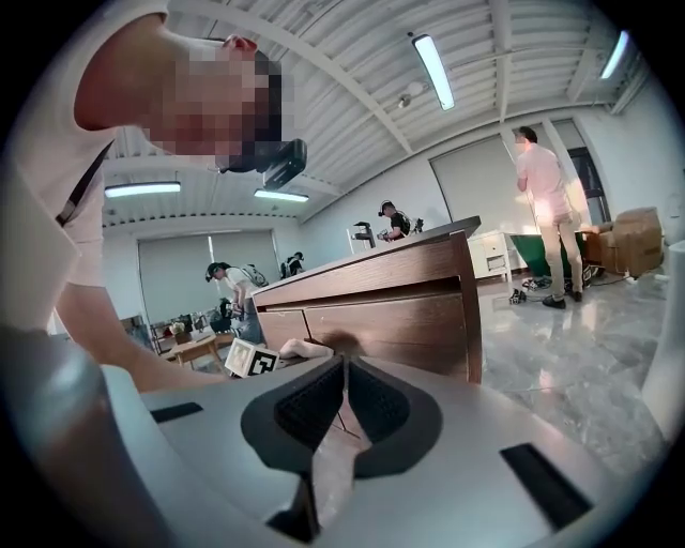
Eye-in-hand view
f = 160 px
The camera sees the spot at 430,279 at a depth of 0.22 meters.
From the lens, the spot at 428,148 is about 2.67 meters away.
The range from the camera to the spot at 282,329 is 0.58 meters.
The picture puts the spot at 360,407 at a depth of 0.11 meters.
